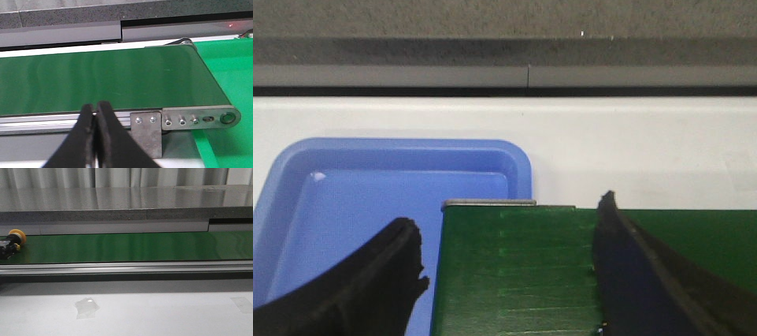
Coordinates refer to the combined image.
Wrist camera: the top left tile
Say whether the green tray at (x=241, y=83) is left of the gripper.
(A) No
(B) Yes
A
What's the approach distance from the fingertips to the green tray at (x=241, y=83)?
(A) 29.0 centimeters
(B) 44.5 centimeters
A
